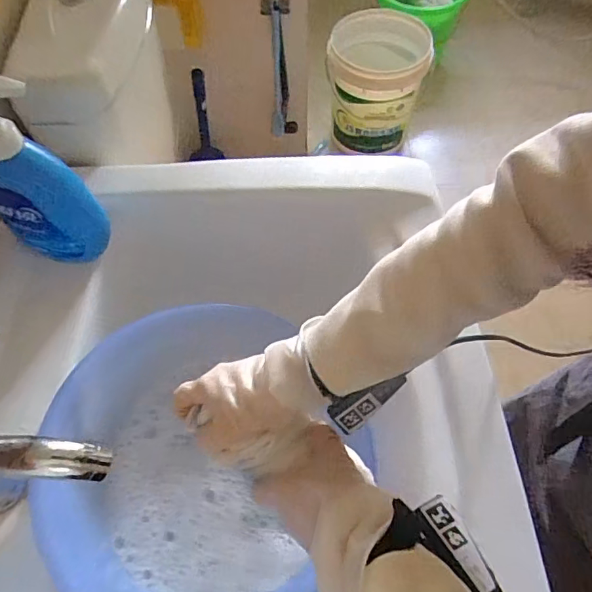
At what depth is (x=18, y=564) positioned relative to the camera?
16.84 inches

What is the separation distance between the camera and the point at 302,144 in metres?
1.688

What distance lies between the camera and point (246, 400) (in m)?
0.383

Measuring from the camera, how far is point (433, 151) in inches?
70.78

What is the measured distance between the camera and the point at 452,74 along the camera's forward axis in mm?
1797

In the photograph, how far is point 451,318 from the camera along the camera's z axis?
1.053ft

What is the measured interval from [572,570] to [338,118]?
139.6 centimetres

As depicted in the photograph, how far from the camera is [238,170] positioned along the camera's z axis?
576 millimetres

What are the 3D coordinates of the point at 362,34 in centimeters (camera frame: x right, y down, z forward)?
(21.1, -82.4, 148.0)

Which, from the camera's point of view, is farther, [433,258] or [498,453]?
[498,453]

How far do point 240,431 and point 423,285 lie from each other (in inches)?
7.66

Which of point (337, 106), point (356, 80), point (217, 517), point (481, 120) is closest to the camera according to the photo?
point (217, 517)

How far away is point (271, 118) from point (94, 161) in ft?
3.341

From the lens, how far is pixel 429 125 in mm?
1837

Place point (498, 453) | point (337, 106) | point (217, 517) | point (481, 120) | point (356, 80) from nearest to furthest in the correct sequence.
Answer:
1. point (498, 453)
2. point (217, 517)
3. point (356, 80)
4. point (337, 106)
5. point (481, 120)

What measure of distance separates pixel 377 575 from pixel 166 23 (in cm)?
118.8

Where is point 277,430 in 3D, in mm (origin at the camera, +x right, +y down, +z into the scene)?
(-15, 109, 389)

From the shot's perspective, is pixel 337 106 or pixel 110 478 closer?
pixel 110 478

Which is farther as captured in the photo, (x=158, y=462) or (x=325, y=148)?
(x=325, y=148)

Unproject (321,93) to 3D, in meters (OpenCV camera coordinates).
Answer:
(0.089, -0.701, 1.629)

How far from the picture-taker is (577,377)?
55.9 cm

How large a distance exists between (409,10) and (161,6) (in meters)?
0.938

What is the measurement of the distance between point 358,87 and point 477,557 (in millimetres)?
1359
